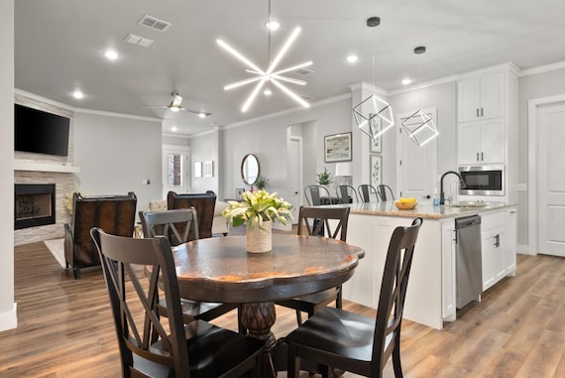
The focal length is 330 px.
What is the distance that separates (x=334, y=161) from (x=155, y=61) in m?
3.74

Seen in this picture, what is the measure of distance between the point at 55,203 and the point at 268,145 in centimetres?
478

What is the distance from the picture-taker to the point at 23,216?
6.41 m

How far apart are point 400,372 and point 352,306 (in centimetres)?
155

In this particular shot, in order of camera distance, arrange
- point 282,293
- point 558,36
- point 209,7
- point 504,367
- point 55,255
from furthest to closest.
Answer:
point 55,255
point 558,36
point 209,7
point 504,367
point 282,293

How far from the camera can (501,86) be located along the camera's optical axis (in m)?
4.76

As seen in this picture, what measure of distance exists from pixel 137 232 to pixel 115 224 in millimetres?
1994

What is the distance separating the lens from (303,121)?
7.42m

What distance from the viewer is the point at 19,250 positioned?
5638mm

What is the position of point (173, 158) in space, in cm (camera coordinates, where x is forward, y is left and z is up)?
(1146, 376, 107)

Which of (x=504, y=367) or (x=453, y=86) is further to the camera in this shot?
(x=453, y=86)

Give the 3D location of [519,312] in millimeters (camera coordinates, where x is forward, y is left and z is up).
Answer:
(2791, -2055, -1063)

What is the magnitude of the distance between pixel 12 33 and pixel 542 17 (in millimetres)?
4988

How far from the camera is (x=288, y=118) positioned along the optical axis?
772cm

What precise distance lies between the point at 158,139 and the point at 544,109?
27.3 feet

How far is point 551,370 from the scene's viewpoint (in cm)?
192

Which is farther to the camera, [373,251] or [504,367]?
[373,251]

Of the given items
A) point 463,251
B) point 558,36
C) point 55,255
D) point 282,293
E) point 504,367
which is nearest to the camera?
point 282,293

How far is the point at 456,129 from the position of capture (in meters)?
5.29

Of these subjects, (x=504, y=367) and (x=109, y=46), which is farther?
(x=109, y=46)

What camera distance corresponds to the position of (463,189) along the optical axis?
5191mm

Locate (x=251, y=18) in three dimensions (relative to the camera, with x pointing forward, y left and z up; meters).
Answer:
(3.38, 0.32, 1.77)

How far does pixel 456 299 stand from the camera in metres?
2.66
